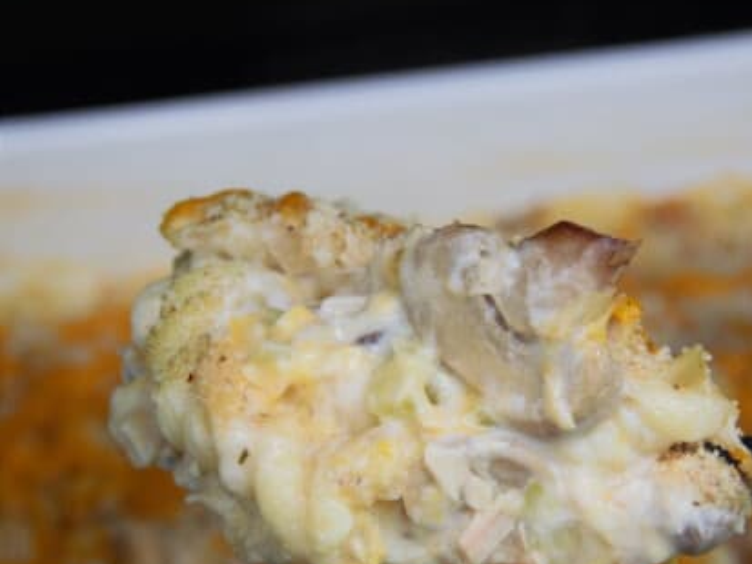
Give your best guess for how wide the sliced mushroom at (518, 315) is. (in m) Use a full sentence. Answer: The breadth of the sliced mushroom at (518, 315) is about 0.04 metres.
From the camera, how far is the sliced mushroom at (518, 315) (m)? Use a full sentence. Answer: Measured from the camera, the sliced mushroom at (518, 315) is 0.31 metres away.
